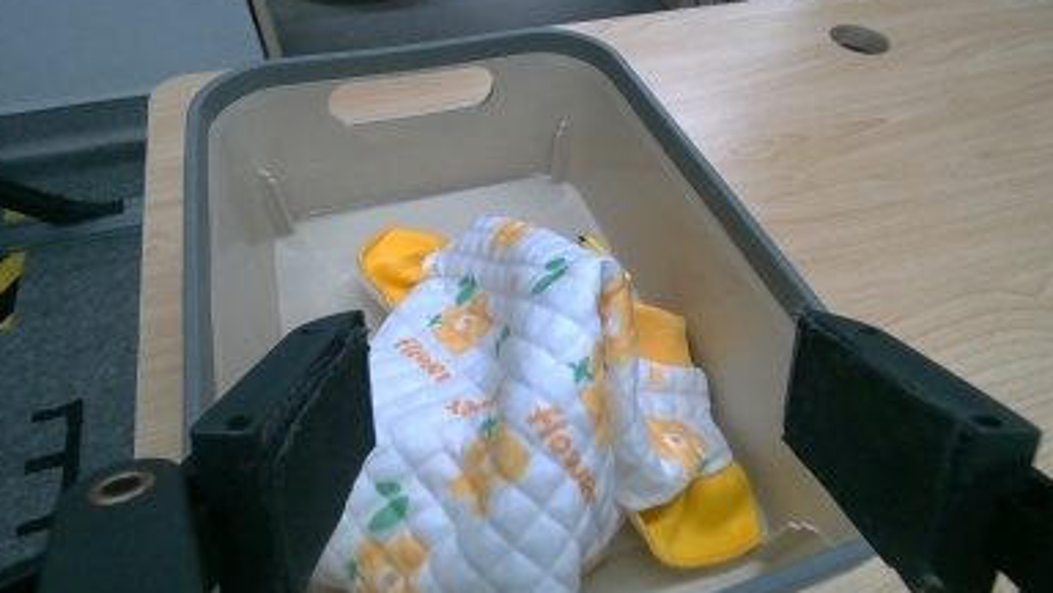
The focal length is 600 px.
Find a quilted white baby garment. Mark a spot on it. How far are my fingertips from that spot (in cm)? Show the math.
Where the fingertips would meet: pixel (569, 352), depth ≈ 11.4 cm
Quilted white baby garment: pixel (544, 435), depth ≈ 15.8 cm
Forward = object depth - fingertip depth = 15.8 - 11.4 = 4.4 cm
Right of the fingertips ≈ -0.3 cm
Down from the fingertips ≈ 2.5 cm
Straight-line distance = √(forward² + right² + down²) = √(4.4² + (-0.3)² + 2.5²) = 5.1 cm
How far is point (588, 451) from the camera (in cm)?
16.2
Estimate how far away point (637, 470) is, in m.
0.192
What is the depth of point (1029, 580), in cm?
6.2
